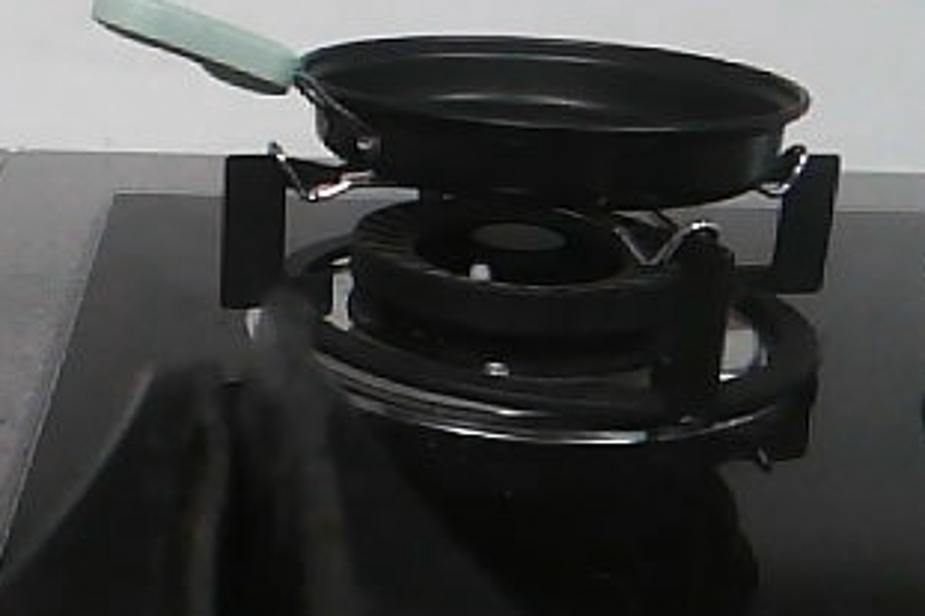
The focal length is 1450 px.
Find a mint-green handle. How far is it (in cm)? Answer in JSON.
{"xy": [197, 34], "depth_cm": 38.7}
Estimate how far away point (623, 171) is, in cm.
39.3
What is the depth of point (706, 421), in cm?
40.7
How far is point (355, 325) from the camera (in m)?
0.461
